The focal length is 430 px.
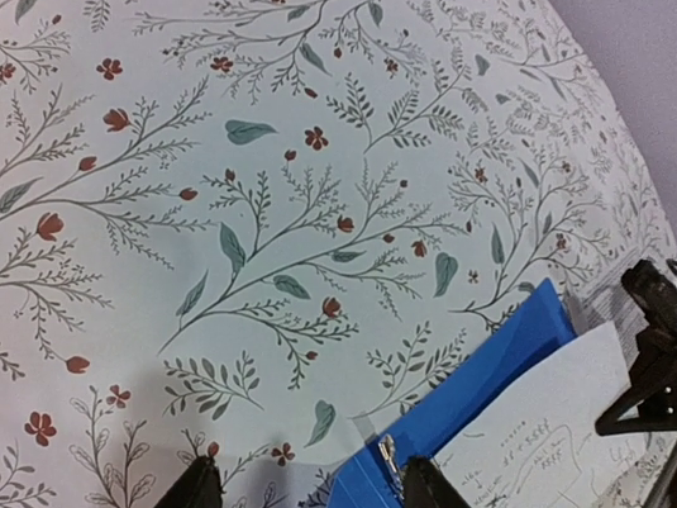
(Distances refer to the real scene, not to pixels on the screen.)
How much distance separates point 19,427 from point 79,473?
0.04 m

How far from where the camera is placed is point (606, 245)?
39.9cm

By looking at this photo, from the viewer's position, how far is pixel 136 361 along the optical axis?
197mm

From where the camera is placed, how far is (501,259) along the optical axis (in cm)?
32.0

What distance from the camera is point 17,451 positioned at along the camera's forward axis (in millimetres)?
158

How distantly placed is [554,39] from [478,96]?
0.807ft

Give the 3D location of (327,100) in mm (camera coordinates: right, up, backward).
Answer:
(-7, 107, -289)

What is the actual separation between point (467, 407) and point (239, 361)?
0.515 ft

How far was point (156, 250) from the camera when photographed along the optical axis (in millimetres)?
216

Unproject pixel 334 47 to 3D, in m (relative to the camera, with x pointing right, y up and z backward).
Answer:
(-0.001, 0.158, -0.306)

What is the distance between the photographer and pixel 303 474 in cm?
21.8

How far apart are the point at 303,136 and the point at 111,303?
156 mm

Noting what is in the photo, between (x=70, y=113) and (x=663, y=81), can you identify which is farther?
(x=663, y=81)

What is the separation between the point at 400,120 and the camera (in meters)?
0.31

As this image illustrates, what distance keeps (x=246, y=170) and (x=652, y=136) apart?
0.61 meters

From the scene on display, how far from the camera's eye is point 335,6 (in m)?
0.32

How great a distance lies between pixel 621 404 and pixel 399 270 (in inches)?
8.26

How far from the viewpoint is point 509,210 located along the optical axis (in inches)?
13.35

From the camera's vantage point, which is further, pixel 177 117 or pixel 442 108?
pixel 442 108

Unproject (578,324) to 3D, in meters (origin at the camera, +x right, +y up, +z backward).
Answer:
(0.217, -0.063, -0.346)

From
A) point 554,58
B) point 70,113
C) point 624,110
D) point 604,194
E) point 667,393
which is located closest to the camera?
point 70,113

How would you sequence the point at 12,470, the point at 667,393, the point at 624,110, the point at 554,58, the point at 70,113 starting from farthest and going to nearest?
1. the point at 624,110
2. the point at 554,58
3. the point at 667,393
4. the point at 70,113
5. the point at 12,470

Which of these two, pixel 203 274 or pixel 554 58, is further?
pixel 554 58
